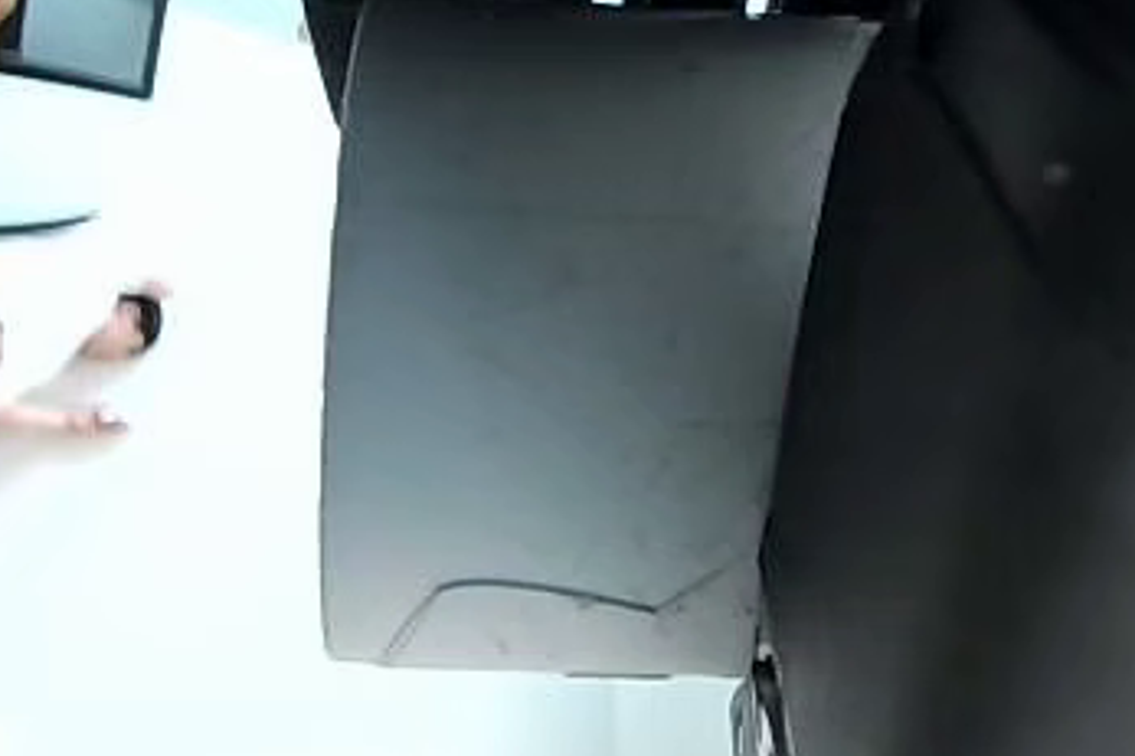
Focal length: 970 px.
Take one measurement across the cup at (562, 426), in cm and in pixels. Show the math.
Physical span ≈ 5.7 cm
Opposite edges: (548, 668), (589, 8)
Span in pixels = sqrt((589 - 548)^2 + (668 - 8)^2) = 661 px
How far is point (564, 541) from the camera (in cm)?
8.0
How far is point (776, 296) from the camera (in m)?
0.07
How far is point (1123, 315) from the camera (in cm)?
4.2
